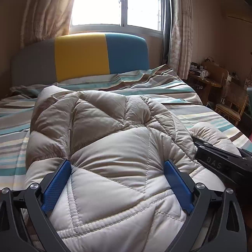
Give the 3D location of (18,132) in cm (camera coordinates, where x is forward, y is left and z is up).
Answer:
(24.3, 30.7, -1.4)

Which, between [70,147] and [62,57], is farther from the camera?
[62,57]

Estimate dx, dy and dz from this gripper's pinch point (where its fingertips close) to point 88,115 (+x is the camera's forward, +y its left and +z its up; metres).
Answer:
(0.003, 0.035, 0.052)

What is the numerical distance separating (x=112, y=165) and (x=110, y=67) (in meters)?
0.893

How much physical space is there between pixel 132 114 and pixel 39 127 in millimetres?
124

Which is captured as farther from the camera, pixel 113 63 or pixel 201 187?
pixel 113 63

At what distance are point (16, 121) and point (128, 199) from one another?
518mm

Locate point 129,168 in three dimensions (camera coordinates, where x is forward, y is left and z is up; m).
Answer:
(0.096, -0.003, -0.035)

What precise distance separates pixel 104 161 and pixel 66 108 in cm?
9.1

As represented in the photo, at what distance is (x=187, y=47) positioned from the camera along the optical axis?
110.9 centimetres

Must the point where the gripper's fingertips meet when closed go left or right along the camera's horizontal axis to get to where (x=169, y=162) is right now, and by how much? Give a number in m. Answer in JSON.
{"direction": "right", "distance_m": 0.050}

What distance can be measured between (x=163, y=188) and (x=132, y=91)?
581mm

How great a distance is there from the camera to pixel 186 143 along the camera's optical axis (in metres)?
0.127

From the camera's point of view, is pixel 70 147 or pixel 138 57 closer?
pixel 70 147

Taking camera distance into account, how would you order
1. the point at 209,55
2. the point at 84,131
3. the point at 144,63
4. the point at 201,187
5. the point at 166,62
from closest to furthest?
the point at 201,187 → the point at 84,131 → the point at 144,63 → the point at 166,62 → the point at 209,55

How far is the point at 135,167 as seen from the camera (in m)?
0.097

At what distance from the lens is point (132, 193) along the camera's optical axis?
8.0 centimetres

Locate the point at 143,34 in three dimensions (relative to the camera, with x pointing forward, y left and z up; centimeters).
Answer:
(110.9, -23.2, 108.4)

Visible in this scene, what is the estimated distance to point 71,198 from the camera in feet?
0.238

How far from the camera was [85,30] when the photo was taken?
0.867 m

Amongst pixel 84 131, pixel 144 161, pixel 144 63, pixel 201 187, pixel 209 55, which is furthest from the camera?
pixel 209 55

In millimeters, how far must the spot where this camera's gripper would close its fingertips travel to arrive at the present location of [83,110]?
72

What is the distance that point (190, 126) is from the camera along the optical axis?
11.79 inches

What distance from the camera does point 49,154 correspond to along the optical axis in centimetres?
11.2

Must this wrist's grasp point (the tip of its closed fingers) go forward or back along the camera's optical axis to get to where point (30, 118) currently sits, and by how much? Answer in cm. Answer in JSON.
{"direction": "forward", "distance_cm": 23.1}

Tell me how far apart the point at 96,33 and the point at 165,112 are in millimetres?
968

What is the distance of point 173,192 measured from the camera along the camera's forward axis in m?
0.083
